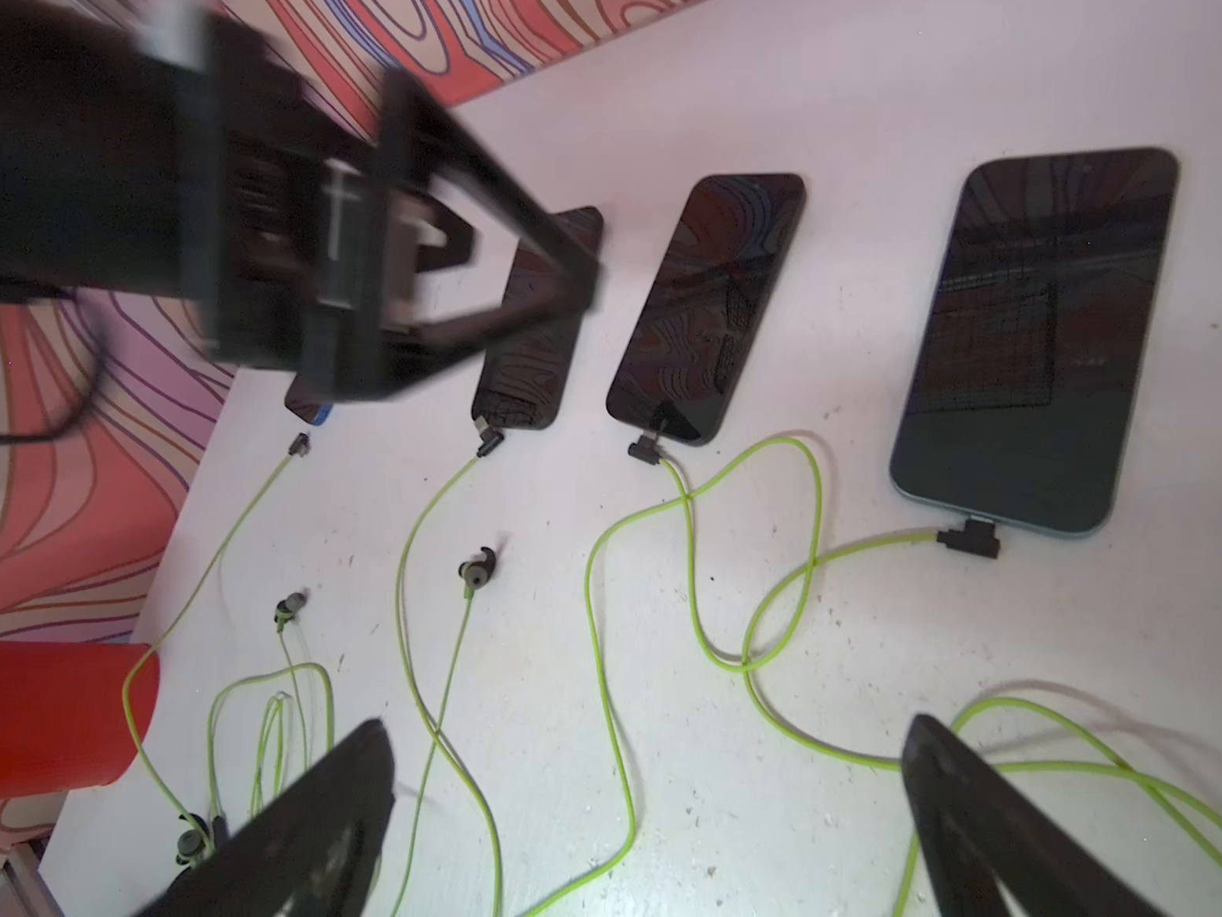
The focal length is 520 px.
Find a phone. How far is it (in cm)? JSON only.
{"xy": [1033, 345], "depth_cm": 20.8}
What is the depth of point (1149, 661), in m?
0.170
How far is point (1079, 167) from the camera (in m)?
0.221
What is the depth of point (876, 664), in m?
0.206
